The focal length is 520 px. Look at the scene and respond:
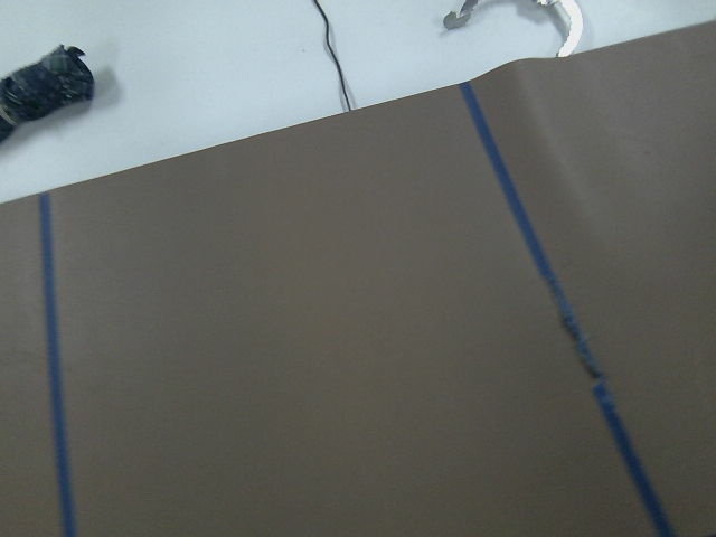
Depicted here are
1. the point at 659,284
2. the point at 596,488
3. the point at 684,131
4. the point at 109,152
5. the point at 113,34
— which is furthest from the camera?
the point at 113,34

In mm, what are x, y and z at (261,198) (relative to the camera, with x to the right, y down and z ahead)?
(-85, -64, 456)

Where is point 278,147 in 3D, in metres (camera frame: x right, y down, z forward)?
(-0.073, -0.113, 0.472)

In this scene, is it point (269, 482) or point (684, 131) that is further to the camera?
point (684, 131)

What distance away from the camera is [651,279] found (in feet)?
1.293

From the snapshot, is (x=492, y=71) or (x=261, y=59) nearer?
(x=492, y=71)

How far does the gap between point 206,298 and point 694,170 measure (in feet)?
1.349

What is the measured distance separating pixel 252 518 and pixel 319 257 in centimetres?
20.1

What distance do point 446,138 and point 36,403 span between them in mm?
404

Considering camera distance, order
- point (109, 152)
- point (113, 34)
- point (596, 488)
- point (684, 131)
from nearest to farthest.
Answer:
1. point (596, 488)
2. point (684, 131)
3. point (109, 152)
4. point (113, 34)

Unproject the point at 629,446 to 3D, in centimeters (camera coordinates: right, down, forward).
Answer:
(18.6, 12.0, 35.6)

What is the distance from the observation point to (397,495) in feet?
1.190

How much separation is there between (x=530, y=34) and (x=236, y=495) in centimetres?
49.7

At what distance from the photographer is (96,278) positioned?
448 millimetres

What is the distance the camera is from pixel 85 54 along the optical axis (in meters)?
0.579

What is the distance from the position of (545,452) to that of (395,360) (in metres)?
0.122

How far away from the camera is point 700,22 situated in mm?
493

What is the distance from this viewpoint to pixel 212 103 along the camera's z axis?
1.749 ft

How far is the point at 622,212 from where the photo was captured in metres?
0.415

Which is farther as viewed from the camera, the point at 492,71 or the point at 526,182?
the point at 492,71

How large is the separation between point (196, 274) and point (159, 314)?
44mm

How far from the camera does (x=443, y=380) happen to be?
38.6 centimetres

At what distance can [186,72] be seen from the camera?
551mm
